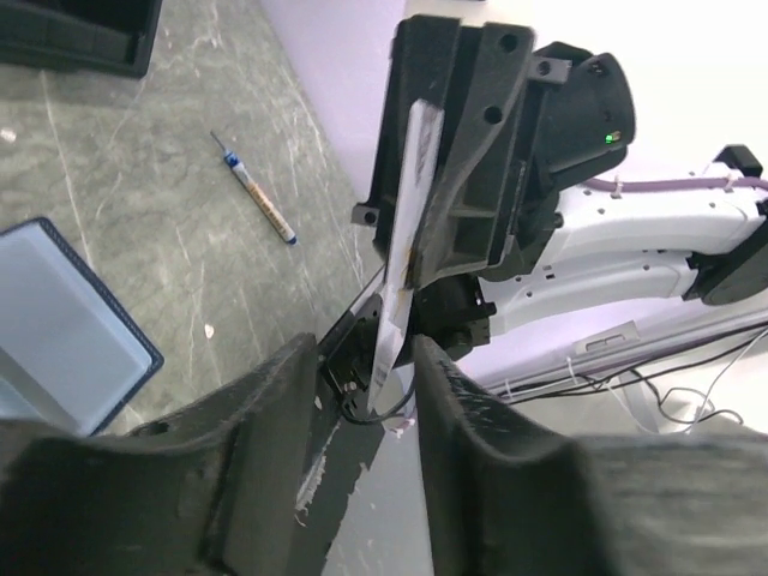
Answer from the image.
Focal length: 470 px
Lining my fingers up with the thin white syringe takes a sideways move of 12.4 centimeters left.
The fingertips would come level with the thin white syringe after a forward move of 27.5 centimeters.
